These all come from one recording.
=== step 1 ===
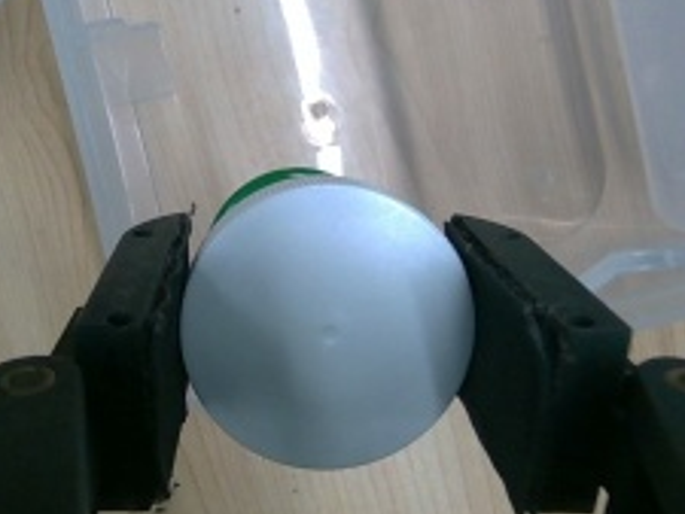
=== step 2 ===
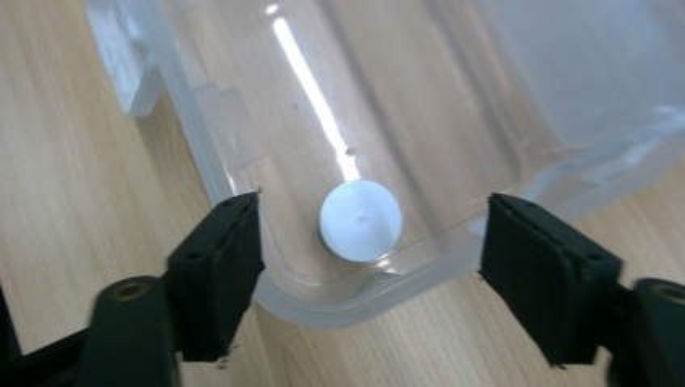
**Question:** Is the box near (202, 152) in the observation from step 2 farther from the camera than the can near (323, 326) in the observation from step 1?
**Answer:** yep

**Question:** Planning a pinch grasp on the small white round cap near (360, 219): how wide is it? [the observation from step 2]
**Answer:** 0.046 m

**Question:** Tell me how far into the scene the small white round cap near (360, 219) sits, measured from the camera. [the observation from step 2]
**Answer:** 0.200 m

